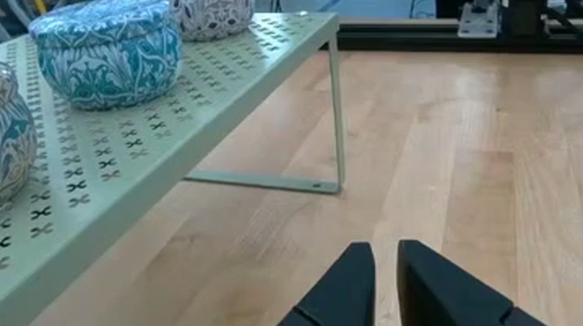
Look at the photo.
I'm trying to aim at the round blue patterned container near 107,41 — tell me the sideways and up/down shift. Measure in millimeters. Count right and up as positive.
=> [-101, 31]
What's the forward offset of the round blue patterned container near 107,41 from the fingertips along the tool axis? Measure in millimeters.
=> 120
